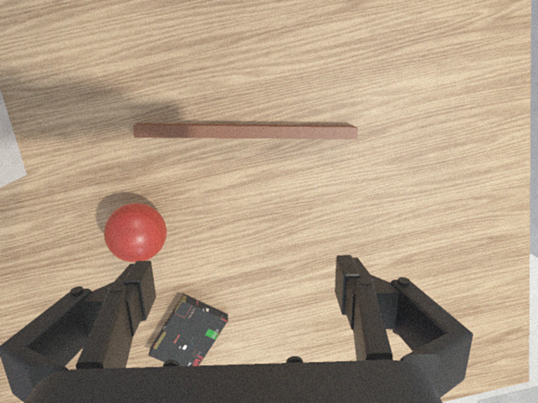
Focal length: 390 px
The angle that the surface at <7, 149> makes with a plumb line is 0°.
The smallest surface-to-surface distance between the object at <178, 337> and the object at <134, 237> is 6.4 cm.
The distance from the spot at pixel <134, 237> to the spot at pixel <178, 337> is 14.4 cm.
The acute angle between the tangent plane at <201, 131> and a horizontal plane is 0°.
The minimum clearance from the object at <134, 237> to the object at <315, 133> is 6.1 cm.
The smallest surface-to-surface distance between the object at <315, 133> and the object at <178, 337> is 17.3 cm.
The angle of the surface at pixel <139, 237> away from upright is 67°.
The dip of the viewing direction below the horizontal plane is 71°.
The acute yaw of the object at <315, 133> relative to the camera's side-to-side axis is 1°.
